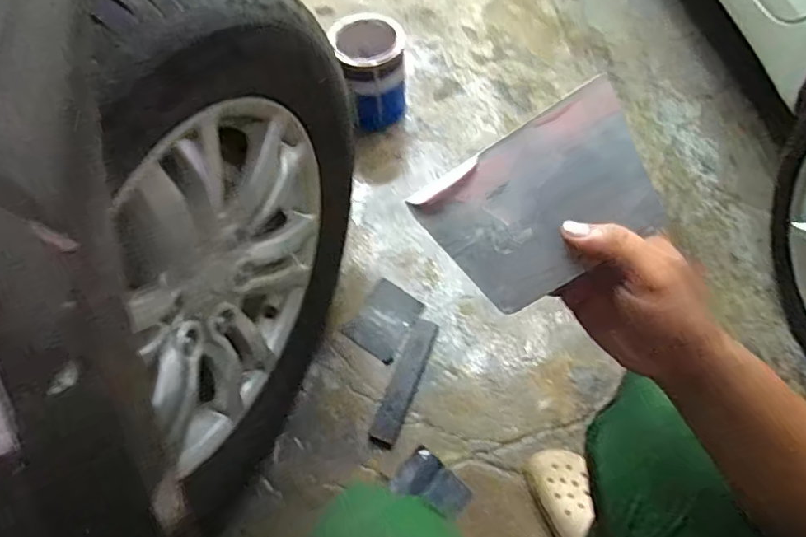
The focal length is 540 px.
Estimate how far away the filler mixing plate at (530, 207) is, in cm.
33.8
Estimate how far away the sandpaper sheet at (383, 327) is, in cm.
103.3
